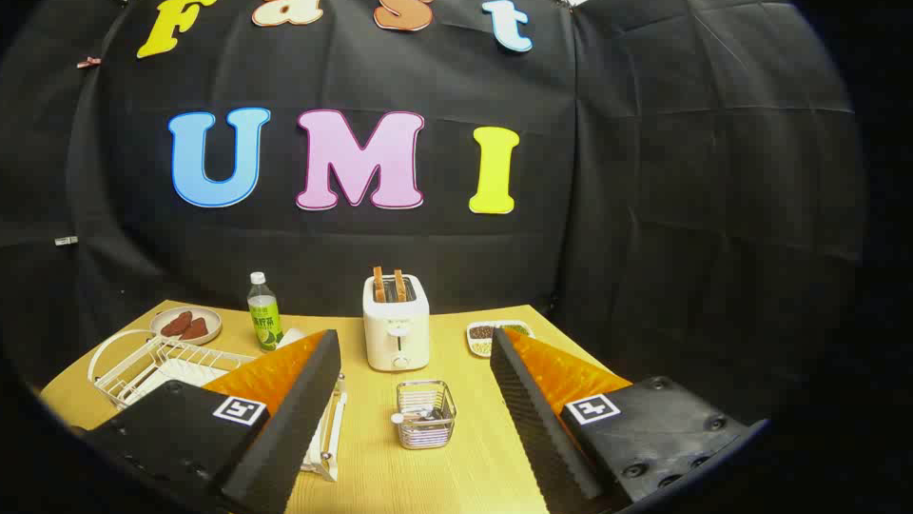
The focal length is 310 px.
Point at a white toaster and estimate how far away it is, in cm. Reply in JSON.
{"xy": [396, 324], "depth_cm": 50.2}
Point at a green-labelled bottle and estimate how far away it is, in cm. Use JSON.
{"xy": [265, 311], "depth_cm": 51.6}
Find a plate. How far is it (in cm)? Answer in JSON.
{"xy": [213, 329], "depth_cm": 55.2}
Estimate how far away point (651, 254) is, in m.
0.766
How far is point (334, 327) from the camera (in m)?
0.693
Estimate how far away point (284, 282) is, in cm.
78.2
